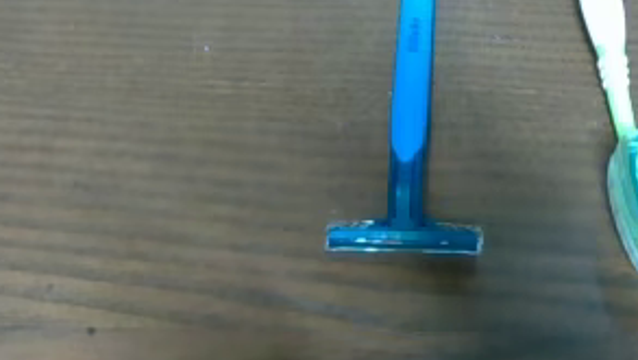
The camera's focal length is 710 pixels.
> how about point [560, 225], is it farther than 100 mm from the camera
Yes.
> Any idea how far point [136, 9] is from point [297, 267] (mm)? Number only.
116
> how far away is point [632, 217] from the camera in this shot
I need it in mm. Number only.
180
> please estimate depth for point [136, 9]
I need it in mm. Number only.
257
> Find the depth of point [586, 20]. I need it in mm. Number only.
222
